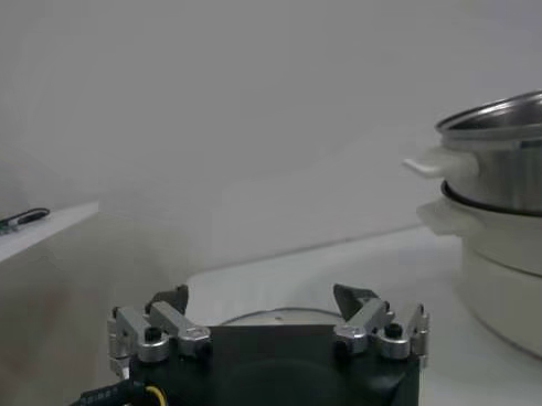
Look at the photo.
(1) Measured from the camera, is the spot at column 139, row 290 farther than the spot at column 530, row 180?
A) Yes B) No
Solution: A) Yes
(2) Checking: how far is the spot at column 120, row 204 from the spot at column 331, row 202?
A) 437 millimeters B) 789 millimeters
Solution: A) 437 millimeters
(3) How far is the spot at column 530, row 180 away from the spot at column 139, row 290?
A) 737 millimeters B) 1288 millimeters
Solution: A) 737 millimeters
